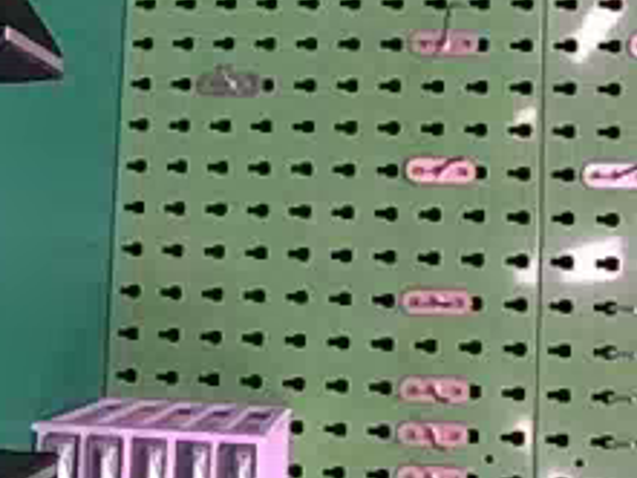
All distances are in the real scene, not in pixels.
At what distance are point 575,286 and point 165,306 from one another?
0.46 m

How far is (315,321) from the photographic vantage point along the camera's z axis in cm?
71.2

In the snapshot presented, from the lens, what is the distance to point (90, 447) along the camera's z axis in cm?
56.8

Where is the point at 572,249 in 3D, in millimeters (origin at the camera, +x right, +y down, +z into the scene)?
(282, 11, 680)

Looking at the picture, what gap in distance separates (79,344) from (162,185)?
0.671ft

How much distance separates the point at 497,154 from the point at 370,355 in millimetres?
272

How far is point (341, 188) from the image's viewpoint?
0.72 m

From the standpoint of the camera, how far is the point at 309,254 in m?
0.74

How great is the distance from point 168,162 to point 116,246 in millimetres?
116

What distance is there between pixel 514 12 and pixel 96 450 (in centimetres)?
64.3

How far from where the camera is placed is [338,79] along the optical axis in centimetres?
73.3

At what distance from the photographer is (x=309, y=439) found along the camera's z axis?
66.3 cm

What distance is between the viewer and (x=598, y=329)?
644 millimetres

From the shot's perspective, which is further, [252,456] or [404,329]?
[404,329]

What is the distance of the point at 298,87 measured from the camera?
770mm

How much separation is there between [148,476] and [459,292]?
37.6 centimetres

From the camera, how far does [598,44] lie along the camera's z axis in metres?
0.71

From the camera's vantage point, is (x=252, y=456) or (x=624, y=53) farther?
(x=624, y=53)

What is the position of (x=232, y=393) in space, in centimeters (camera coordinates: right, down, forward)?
(-9.8, 17.7, 70.9)

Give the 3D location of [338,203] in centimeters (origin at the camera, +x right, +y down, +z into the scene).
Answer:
(2.4, -4.1, 72.1)
